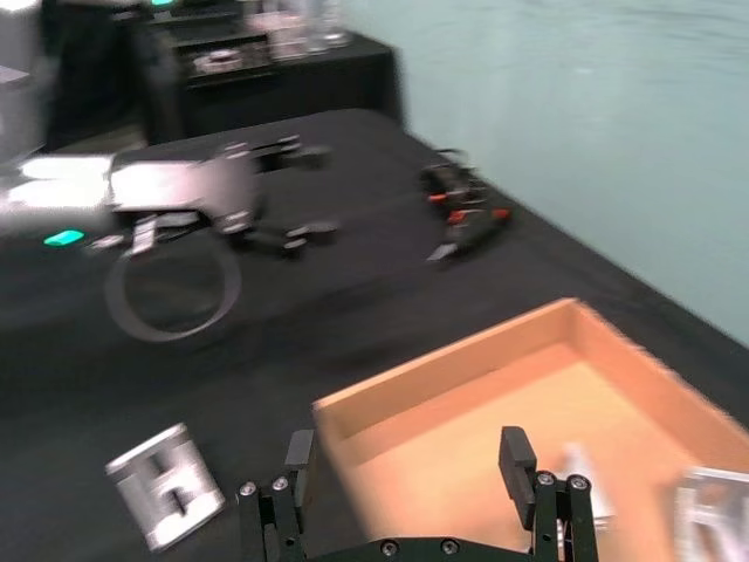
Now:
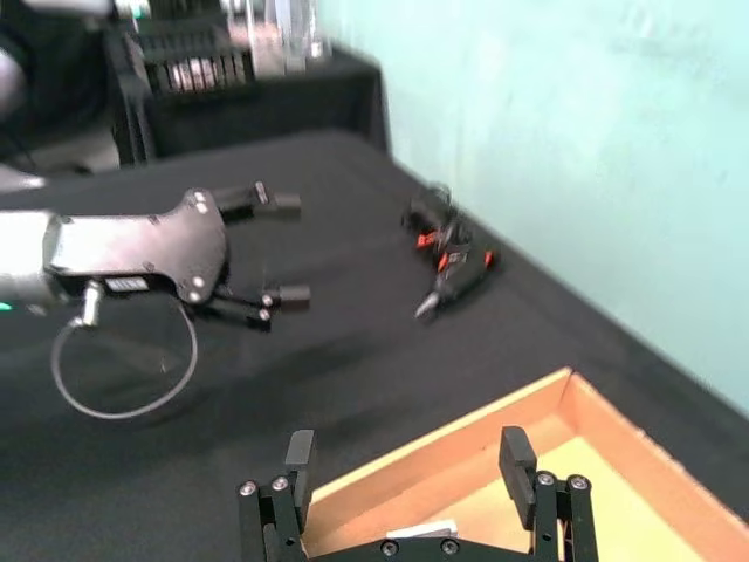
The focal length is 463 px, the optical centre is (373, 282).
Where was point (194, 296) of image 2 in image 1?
[233, 227]
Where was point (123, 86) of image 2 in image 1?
[149, 74]
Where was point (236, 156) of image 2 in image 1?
[261, 131]
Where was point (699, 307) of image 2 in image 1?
[708, 265]
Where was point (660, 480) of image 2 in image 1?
[652, 387]
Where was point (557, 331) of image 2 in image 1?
[563, 274]
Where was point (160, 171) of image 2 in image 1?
[192, 142]
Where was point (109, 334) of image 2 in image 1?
[153, 281]
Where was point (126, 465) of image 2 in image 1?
[177, 382]
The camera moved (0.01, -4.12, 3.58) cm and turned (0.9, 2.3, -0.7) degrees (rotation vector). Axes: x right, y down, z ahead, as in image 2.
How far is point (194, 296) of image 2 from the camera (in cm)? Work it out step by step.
In image 1: (233, 227)
Lens distortion: small
With the camera's turn undone = (233, 227) rotated by (-0.9, -2.3, 0.7) degrees = (213, 232)
Disparity in y = 232 - 296 = -64 px
Pixels from centre = 232 - 282 = -50 px
Depth = (focal length * move down - pixels from centre * move ahead) / disparity = (463 * (-4.12) - (-50) * 3.58) / (-64) = (-1907.56 - (-179)) / (-64) = -1728.56 / (-64) = 27.0 cm
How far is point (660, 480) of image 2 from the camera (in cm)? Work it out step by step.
In image 1: (652, 387)
Lens distortion: small
With the camera's turn undone = (652, 387) rotated by (-0.9, -2.3, 0.7) degrees = (627, 395)
Disparity in y = 395 - 480 = -85 px
Pixels from centre = 395 - 282 = 113 px
Depth = (focal length * move down - pixels from centre * move ahead) / disparity = (463 * (-4.12) - 113 * 3.58) / (-85) = (-1907.56 - 404.54) / (-85) = -2312.1 / (-85) = 27.2 cm
